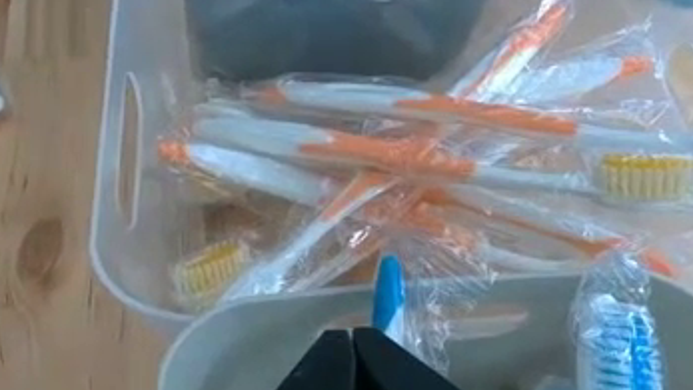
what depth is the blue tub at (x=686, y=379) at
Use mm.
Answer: About 160 millimetres
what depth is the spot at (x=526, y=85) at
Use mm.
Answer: About 239 millimetres
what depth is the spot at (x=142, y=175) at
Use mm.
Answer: About 210 millimetres
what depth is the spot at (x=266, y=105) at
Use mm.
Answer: About 240 millimetres
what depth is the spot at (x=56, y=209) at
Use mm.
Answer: About 255 millimetres
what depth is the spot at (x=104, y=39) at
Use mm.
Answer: About 311 millimetres
